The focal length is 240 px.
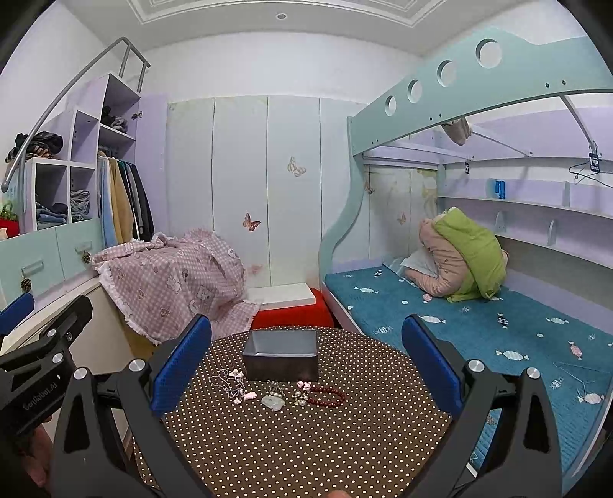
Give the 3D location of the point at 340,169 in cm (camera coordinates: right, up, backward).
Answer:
(25.8, 60.5, -170.1)

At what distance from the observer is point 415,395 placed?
332mm

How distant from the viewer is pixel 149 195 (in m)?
1.37

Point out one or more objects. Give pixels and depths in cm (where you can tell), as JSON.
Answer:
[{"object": "box", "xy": [282, 354], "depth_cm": 40.0}, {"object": "round table", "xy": [307, 452], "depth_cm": 24.6}, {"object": "thin silvery chain", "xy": [226, 381]}]

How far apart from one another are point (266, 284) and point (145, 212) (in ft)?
3.40

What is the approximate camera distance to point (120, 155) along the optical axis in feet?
4.06

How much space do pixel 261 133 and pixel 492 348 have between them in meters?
1.88

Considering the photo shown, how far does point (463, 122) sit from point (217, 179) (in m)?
1.53

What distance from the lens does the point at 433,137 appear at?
1769 mm

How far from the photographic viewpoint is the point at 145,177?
1330 millimetres

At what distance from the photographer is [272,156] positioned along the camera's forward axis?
158.8 cm

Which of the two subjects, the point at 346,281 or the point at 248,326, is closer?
the point at 248,326

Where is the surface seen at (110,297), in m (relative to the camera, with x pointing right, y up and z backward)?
(-0.912, -0.221, -0.809)

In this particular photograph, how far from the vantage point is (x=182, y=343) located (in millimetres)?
82

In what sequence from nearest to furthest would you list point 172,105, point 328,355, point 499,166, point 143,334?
point 328,355, point 143,334, point 499,166, point 172,105

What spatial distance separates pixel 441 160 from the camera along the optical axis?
5.914 ft

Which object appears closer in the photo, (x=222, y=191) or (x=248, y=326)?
(x=248, y=326)

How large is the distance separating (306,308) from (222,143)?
1.28 metres
